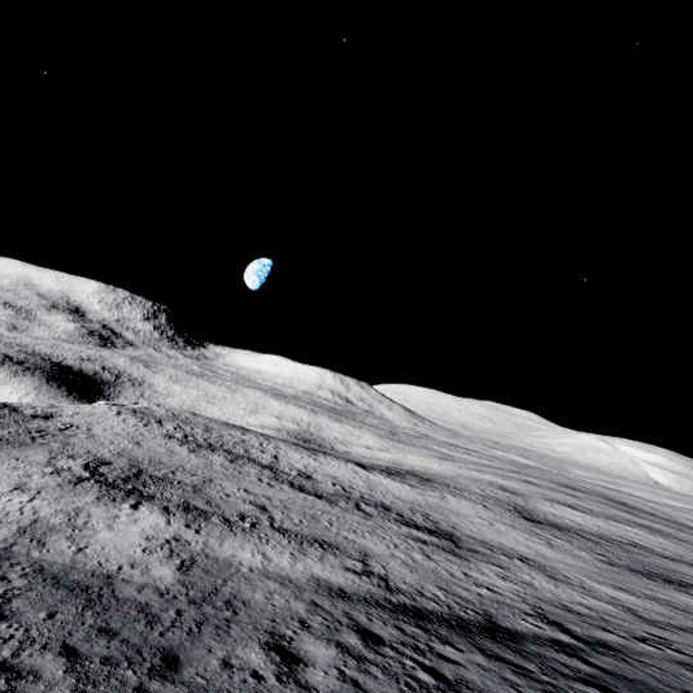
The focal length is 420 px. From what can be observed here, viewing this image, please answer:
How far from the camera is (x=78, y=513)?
57.3 ft

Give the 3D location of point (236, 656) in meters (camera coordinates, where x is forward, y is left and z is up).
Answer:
(9.50, 2.48, -6.98)

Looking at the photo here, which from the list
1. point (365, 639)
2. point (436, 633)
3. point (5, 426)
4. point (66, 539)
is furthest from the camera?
point (5, 426)

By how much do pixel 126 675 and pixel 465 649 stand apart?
9.17 m

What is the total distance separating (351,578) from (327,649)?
6.85m

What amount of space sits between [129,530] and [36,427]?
2109cm

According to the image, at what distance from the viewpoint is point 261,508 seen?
25.0m

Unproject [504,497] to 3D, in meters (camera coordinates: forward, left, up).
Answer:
(57.35, -21.32, -20.67)

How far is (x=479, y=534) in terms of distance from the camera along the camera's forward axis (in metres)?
33.0

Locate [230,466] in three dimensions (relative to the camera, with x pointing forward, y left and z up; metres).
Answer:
(35.30, 9.88, -10.26)

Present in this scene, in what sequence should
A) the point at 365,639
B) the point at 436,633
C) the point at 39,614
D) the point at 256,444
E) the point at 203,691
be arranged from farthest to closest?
the point at 256,444
the point at 436,633
the point at 365,639
the point at 39,614
the point at 203,691

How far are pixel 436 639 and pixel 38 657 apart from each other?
10.2 metres

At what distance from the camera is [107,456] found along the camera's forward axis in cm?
2900

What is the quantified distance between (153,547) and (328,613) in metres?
7.26

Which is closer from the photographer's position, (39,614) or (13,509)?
(39,614)

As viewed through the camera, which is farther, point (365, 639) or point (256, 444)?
point (256, 444)

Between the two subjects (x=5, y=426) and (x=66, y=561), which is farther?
(x=5, y=426)

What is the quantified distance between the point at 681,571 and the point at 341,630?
4162cm

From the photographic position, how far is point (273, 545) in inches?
747

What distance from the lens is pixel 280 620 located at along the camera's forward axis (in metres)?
12.0

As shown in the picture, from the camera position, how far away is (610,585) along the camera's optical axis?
84.9 ft

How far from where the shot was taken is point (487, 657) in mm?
12083

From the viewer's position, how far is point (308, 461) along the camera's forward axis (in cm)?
4666
